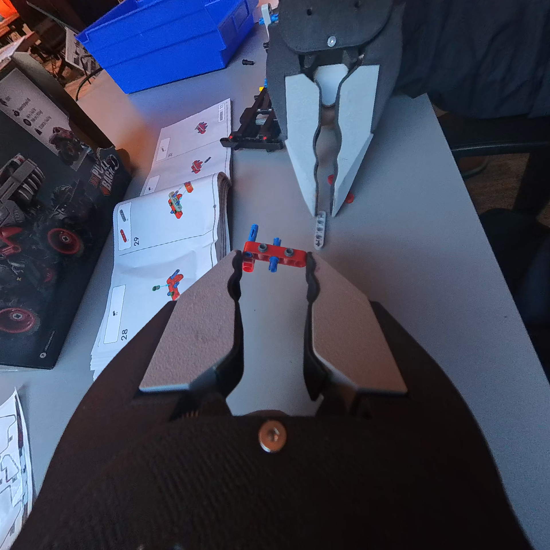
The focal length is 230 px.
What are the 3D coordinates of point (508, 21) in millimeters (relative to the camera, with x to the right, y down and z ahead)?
(198, -215, 195)

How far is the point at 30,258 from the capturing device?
0.688 ft

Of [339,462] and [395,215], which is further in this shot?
[395,215]

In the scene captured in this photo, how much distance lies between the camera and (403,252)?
6.76 inches

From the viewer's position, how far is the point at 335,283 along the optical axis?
0.103 m

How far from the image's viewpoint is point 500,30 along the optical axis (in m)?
0.199

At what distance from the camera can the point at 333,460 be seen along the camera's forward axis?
46mm

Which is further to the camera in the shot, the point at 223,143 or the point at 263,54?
the point at 263,54

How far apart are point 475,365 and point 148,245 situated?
0.898 ft

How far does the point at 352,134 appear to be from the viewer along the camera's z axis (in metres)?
0.170

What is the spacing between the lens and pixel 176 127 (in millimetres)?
370

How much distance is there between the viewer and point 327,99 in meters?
0.186

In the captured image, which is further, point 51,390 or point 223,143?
point 223,143

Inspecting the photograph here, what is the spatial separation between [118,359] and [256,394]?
0.107m

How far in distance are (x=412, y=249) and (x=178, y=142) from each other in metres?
0.350

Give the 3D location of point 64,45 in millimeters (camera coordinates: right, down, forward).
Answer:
(-2624, -2852, 2874)

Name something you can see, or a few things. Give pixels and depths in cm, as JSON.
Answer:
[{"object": "grey thin liftarm", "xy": [320, 230], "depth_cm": 20.0}, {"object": "blue bin", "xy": [166, 44], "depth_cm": 40.8}, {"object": "open instruction booklet", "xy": [166, 253], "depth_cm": 22.5}]

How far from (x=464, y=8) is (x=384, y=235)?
8.32 inches
